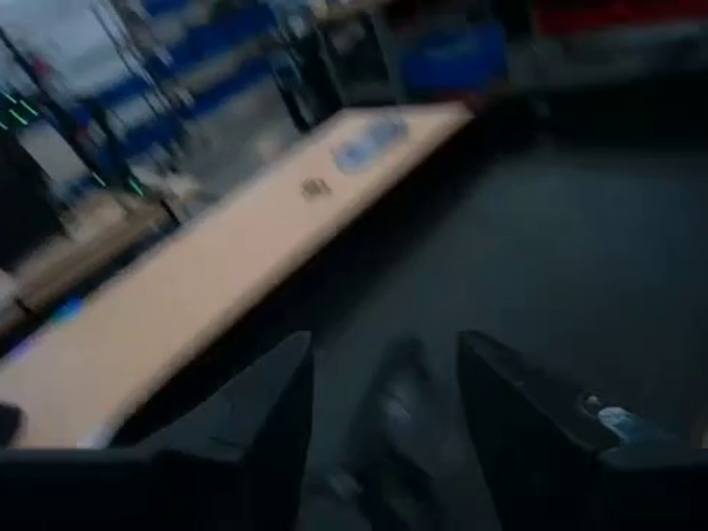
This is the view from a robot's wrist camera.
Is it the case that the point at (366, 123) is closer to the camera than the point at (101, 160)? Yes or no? yes
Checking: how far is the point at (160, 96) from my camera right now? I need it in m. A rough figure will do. 3.5 metres
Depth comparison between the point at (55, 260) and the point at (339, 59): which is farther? the point at (339, 59)
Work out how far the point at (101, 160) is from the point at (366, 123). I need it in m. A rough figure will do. 2.0 metres
